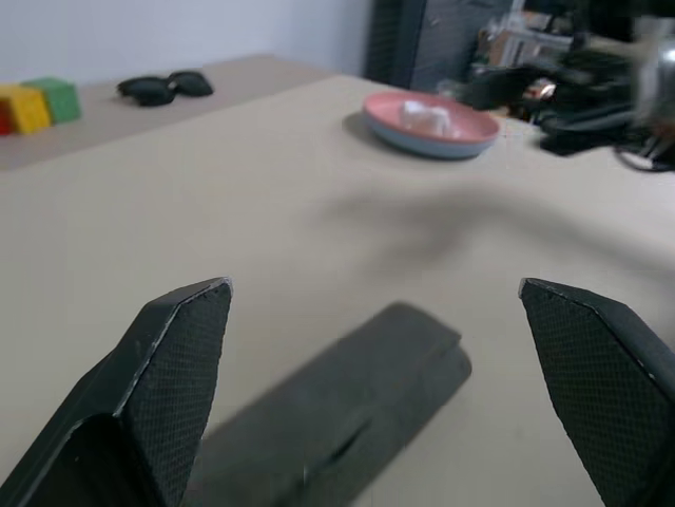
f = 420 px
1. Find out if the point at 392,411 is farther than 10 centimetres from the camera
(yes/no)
yes
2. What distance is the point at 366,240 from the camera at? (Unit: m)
around 0.356 metres
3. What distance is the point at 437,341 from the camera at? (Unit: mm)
around 215 millimetres
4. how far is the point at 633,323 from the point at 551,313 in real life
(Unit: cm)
around 1.9 centimetres
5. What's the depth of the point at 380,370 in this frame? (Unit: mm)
around 200 millimetres
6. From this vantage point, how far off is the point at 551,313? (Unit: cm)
around 9.0 centimetres
